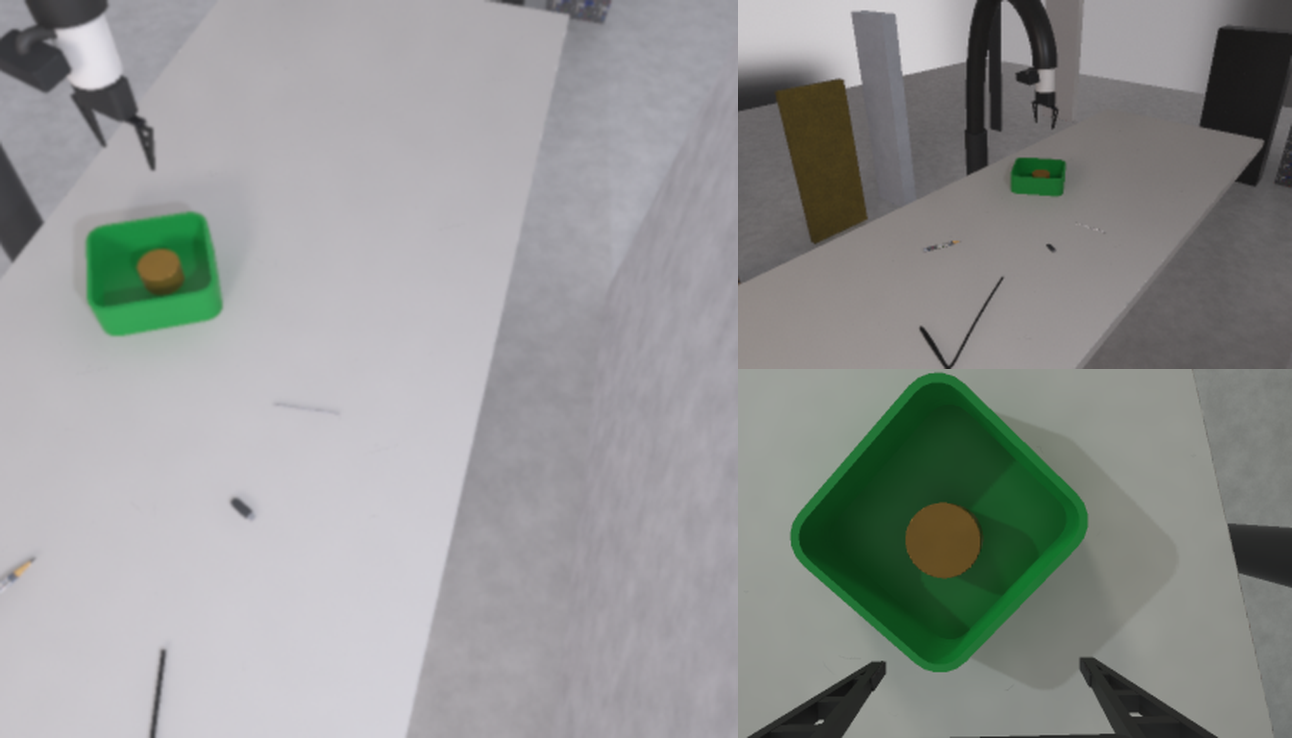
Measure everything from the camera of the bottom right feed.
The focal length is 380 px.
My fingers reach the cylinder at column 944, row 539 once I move 3 cm to the left, 4 cm up and 13 cm forward.
